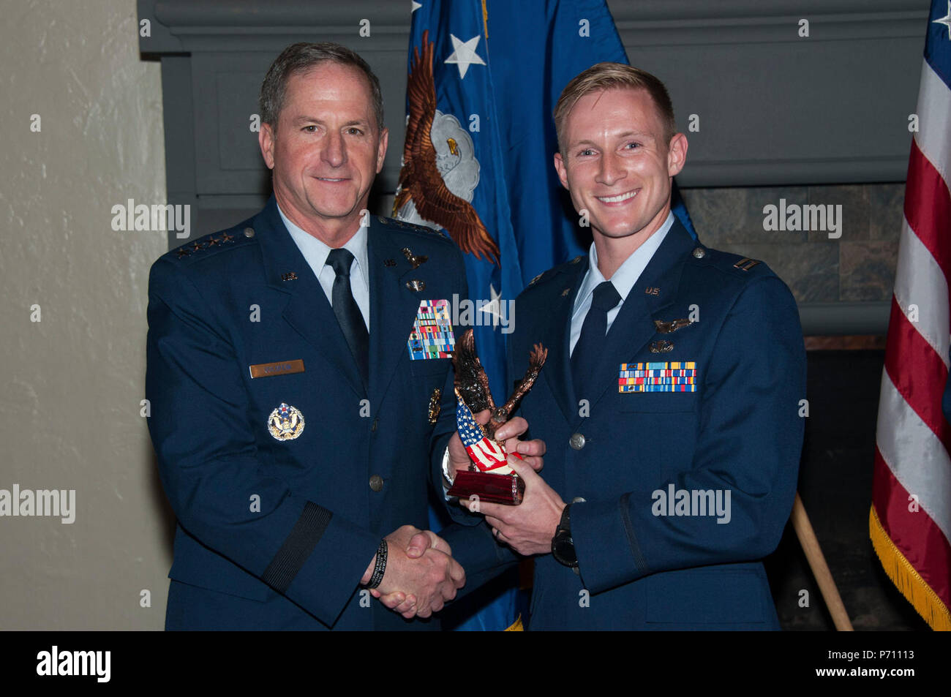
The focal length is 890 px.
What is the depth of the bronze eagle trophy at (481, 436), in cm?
175.0
